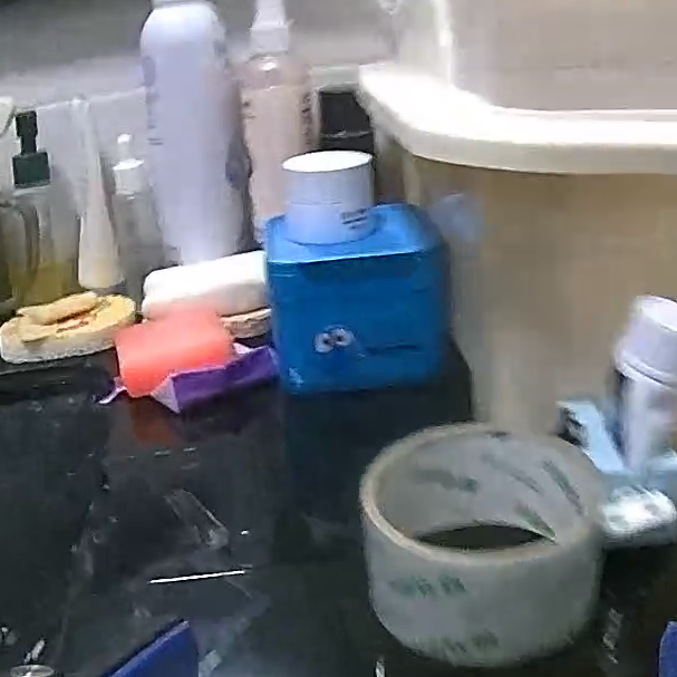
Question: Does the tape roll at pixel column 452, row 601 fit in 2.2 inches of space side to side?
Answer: no

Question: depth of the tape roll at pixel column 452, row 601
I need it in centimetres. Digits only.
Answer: 26.4

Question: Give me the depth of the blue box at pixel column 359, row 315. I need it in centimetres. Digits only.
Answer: 42.1

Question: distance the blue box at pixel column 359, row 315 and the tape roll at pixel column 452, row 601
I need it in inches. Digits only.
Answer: 7.8

